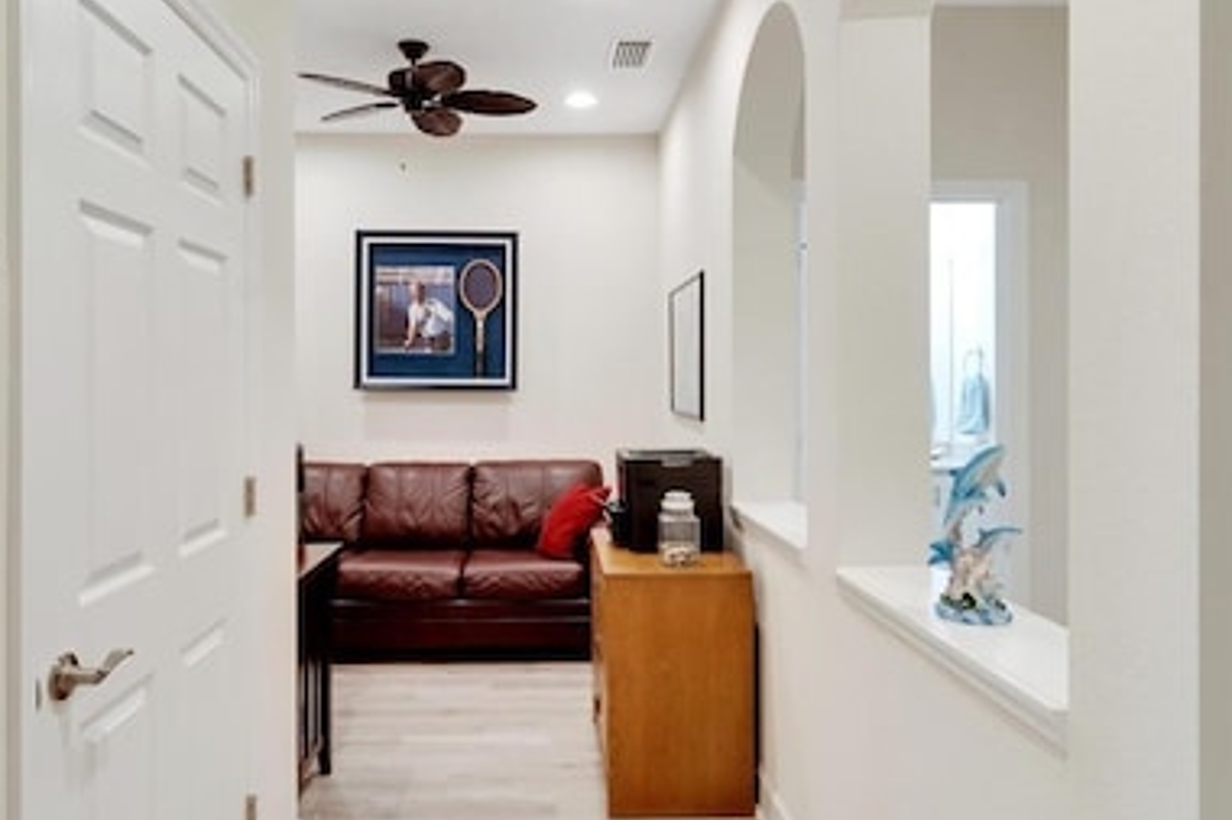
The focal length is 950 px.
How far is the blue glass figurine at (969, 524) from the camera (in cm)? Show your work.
Endpoints: (984, 445), (968, 625)
Physical size: about 33.6 cm
Size in pixels = sqrt((984 - 968)^2 + (625 - 445)^2) = 181 px
Depth = focal length * physical size / size in pixels = 950 * 33.6 / 181 = 176.4 cm
